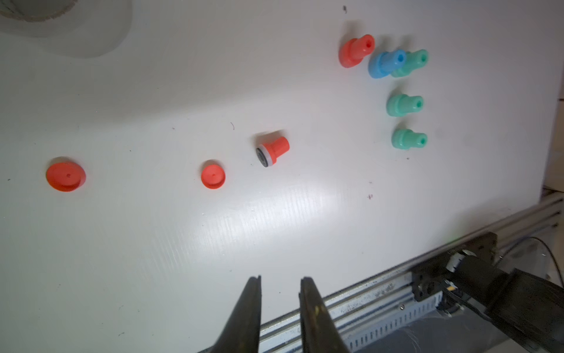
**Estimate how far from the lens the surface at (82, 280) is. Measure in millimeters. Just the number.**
215

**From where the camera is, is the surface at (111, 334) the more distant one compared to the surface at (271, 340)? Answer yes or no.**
No

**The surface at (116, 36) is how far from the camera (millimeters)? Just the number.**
177

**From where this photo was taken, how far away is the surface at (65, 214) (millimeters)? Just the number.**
197

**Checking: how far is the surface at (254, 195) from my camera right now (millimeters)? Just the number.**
244

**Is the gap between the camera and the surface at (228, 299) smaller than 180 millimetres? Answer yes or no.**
No

